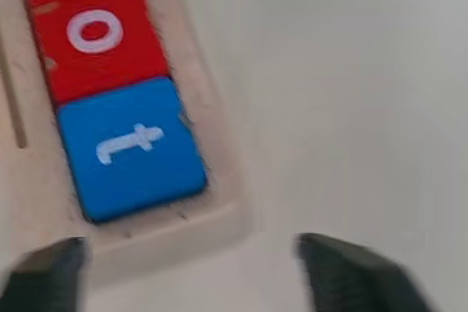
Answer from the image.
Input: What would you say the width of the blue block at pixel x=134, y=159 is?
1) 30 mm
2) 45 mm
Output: 1)
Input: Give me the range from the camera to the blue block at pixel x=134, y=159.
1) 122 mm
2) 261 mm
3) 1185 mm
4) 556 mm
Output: 1)
